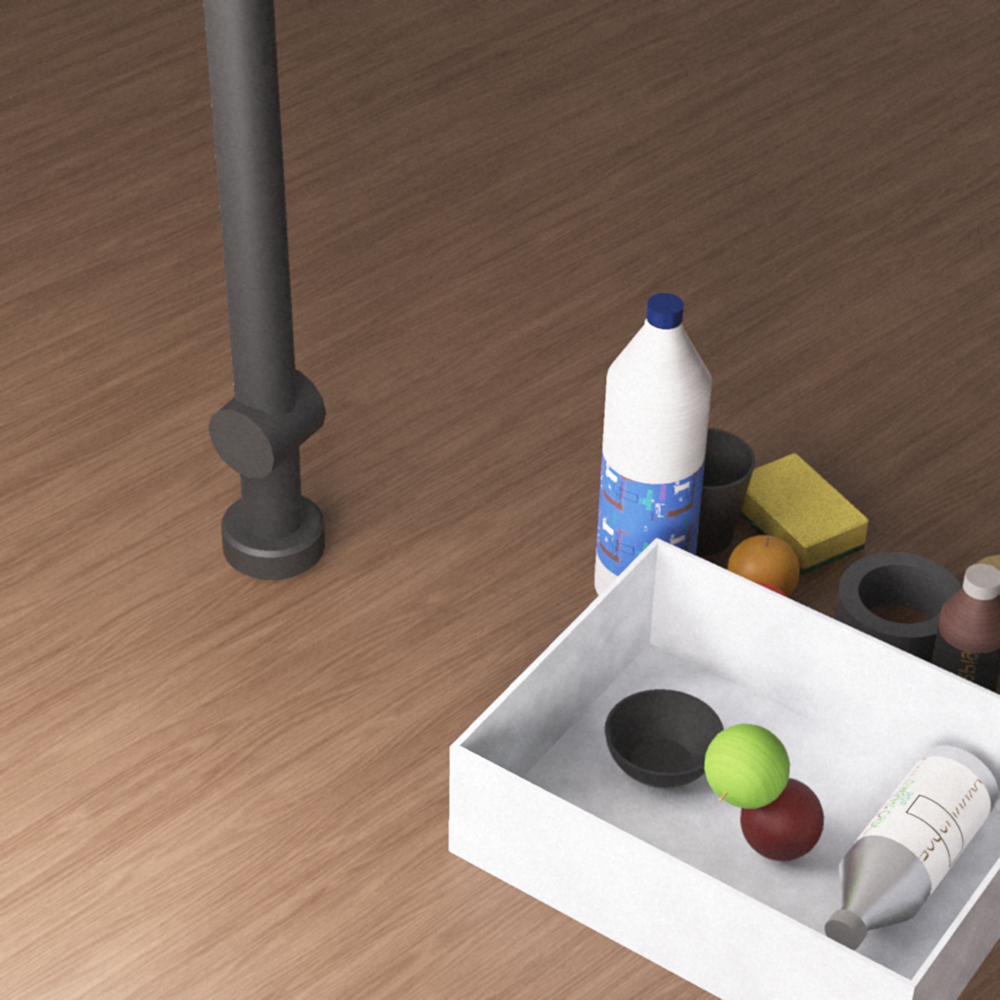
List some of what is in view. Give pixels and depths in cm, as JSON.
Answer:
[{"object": "sponge", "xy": [803, 513], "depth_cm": 226.7}]

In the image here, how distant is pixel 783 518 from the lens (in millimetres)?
2262

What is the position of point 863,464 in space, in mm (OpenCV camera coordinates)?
(347, -34, 2378)

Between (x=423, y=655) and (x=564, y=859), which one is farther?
(x=423, y=655)

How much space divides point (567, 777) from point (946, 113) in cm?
114.6

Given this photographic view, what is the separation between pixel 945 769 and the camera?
1977 millimetres

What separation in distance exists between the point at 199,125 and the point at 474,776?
113.9cm

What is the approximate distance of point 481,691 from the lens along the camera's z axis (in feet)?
7.005

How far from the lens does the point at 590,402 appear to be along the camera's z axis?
8.013 ft

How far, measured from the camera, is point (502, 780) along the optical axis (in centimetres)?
190.4

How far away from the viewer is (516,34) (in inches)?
117.31

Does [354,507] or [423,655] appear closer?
[423,655]

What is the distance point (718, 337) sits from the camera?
252.8 cm

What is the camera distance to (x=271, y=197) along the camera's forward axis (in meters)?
2.000

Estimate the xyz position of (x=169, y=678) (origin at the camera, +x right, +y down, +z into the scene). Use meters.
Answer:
(-0.284, 0.153, 2.139)

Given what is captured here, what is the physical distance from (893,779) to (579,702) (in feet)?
0.880

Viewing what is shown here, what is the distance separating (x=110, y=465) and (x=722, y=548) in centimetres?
58.2

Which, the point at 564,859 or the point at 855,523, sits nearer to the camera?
the point at 564,859
